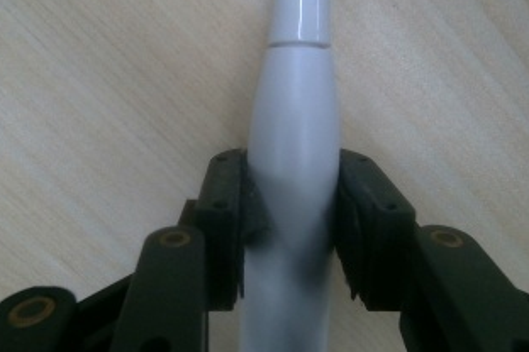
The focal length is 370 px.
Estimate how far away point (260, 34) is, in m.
0.106
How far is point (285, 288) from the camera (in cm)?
8.7
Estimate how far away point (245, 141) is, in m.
0.109
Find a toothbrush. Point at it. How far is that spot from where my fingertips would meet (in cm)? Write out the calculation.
Where the fingertips would meet: at (282, 182), depth ≈ 11.2 cm
Toothbrush: at (292, 148), depth ≈ 8.3 cm
Forward = object depth - fingertip depth = 8.3 - 11.2 = -2.9 cm
Right of the fingertips ≈ 0.0 cm
Down from the fingertips ≈ -1.0 cm
Straight-line distance = √(forward² + right² + down²) = √((-2.9)² + 0.0² + (-1.0)²) = 3.1 cm
